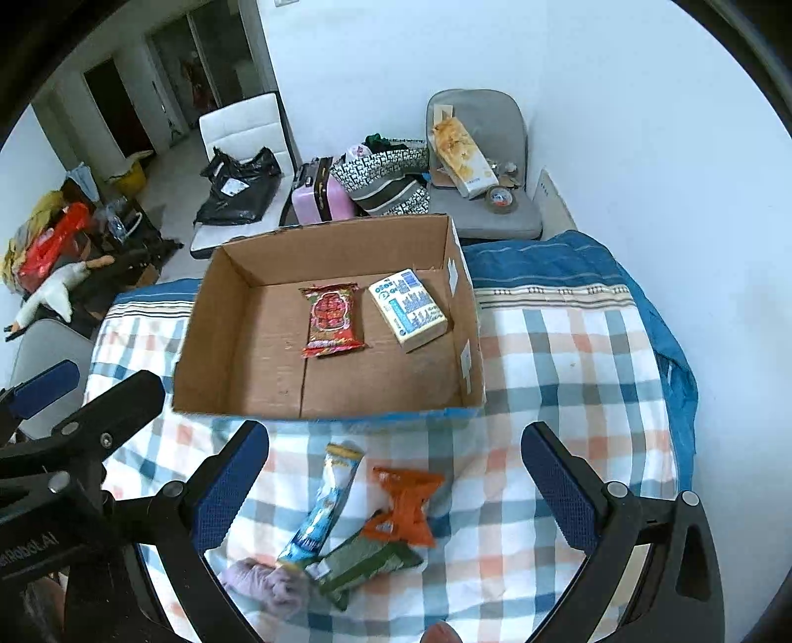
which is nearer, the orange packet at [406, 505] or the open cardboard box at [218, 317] It looks like the orange packet is nearer.
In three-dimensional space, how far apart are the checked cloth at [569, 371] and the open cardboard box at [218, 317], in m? 0.478 metres
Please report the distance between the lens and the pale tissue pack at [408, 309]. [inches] Depth: 14.4 inches.
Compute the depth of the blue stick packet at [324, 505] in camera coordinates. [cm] 29.7 centimetres, roughly.
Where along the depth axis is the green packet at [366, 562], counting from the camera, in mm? Estimated at 257 millimetres.
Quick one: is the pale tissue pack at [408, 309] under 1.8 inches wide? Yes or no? no
